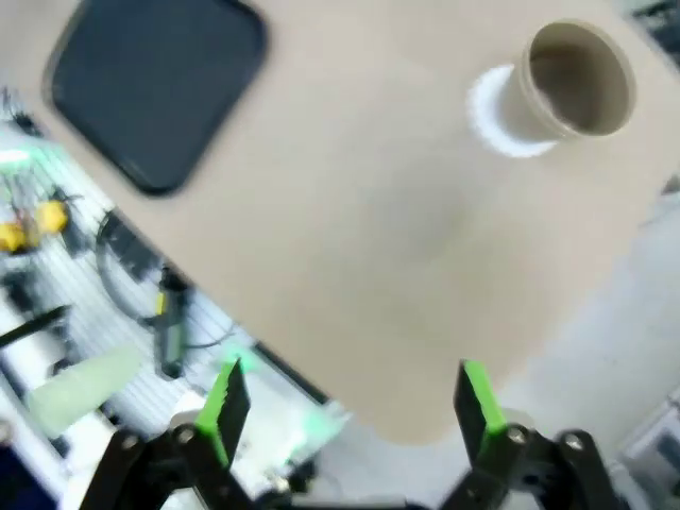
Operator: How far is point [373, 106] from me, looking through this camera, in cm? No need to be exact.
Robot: 37 centimeters
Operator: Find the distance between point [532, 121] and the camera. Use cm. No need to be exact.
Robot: 23 centimeters
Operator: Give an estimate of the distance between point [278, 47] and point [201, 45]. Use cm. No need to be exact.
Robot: 10 centimeters
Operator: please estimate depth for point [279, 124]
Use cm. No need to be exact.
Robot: 39 centimeters
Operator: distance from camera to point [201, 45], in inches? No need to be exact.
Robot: 15 inches
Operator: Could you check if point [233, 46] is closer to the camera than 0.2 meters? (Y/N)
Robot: N
